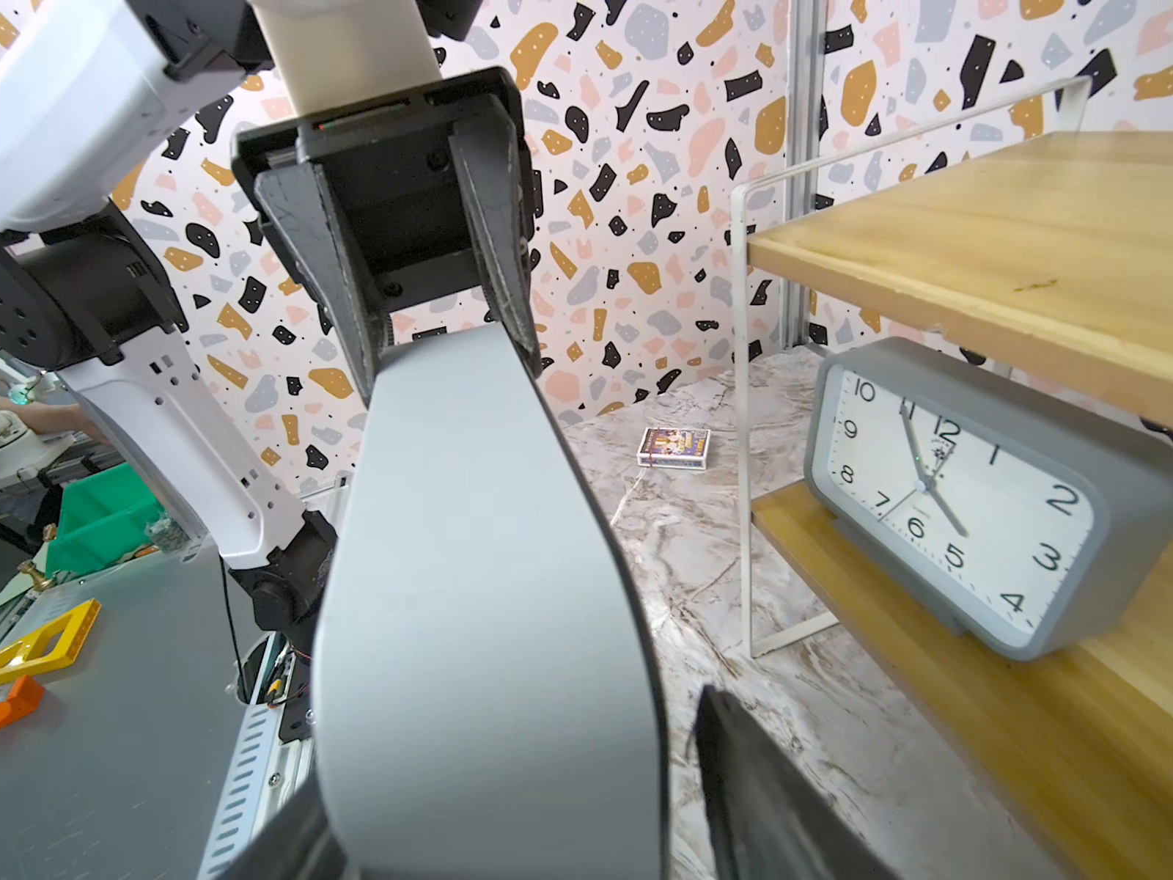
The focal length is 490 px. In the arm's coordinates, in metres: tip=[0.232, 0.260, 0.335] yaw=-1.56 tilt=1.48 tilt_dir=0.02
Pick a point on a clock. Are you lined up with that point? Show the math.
Clock: at (1015, 505)
Spot straight below the gripper: (557, 718)
Offset right in the image: about 0.191 m
Offset up in the image: about 0.117 m
Image right, in the arm's axes = (cos(yaw), sin(yaw)) = (cos(-1.56), sin(-1.56)) = (0.011, -1.000)
Image up, in the arm's axes = (-sin(yaw), cos(yaw)) = (1.000, 0.011)
Move = offset right * image right + offset up * image up = 0.191 * (0.011, -1.000) + 0.117 * (1.000, 0.011) = (0.119, -0.190) m
New position = tip + move = (0.232, 0.260) + (0.119, -0.190) = (0.351, 0.070) m
Distance to move = sqrt(0.119^2 + (-0.190)^2) = 0.224 m
Lined up (within 0.02 m)? 0.224 >= 0.02, so no
